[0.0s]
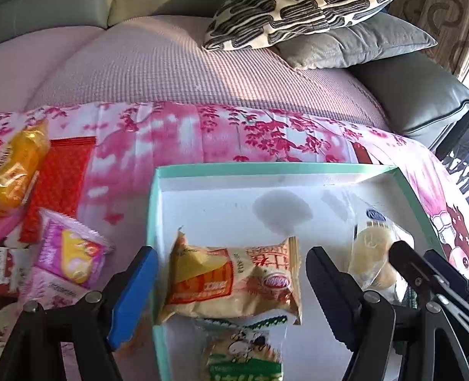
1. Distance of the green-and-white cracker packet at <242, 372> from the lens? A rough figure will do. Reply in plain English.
I'd estimate 4 inches.
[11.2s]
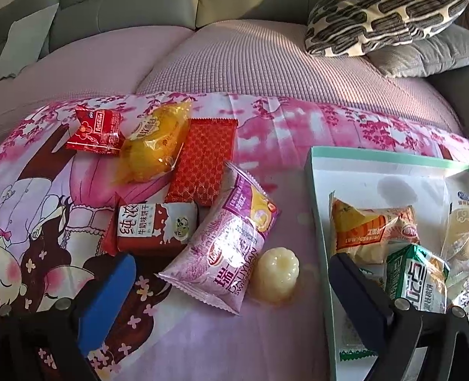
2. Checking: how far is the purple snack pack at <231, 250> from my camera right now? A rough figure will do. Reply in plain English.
About 6 inches.
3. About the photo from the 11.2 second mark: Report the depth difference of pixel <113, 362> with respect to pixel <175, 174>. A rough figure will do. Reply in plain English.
Estimated -4 inches.
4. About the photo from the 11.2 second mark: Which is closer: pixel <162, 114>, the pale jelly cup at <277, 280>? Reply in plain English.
The pale jelly cup at <277, 280> sits closer.
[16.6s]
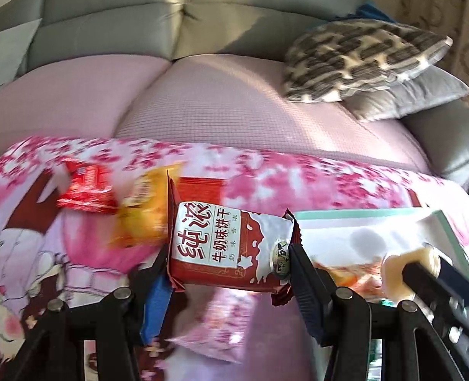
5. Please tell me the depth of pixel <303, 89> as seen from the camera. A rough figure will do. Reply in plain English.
About 18 inches.
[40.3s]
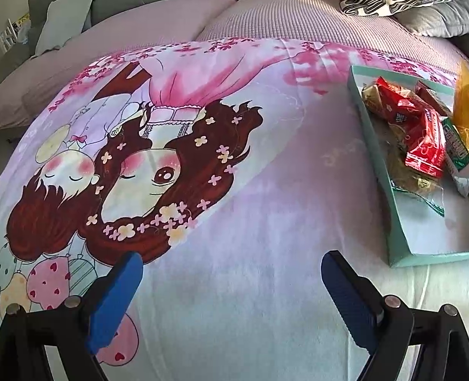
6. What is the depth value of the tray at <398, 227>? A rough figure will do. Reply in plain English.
The tray at <398, 227> sits about 5 inches away.
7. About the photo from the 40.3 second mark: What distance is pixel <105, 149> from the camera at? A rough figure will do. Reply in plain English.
9 inches.
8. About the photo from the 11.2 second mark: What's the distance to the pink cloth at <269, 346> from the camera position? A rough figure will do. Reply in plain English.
Roughly 5 inches.
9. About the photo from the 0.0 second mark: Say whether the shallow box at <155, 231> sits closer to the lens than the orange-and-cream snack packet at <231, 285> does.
No
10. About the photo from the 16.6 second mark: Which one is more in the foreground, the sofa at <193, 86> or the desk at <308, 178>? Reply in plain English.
Closer: the desk
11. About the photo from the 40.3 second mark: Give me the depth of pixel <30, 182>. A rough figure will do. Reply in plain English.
It's about 9 inches away.
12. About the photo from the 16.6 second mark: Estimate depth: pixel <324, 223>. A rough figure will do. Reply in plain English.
Roughly 10 inches.
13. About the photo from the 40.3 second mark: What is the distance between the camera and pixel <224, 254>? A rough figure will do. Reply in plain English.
Estimated at 7 inches.
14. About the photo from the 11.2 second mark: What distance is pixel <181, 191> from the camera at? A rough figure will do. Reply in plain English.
I'd estimate 8 inches.
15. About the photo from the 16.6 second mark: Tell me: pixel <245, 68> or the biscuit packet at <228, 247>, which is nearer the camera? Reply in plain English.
The biscuit packet at <228, 247> is nearer the lens.
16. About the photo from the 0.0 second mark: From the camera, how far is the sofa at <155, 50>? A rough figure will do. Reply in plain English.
Somewhere near 14 inches.
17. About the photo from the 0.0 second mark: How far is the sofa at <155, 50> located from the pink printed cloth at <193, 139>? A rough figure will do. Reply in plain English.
Around 10 inches.
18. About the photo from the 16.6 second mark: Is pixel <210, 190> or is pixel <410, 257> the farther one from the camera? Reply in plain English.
That's pixel <210, 190>.
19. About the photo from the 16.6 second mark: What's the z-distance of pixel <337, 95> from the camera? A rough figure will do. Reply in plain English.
Approximately 18 inches.
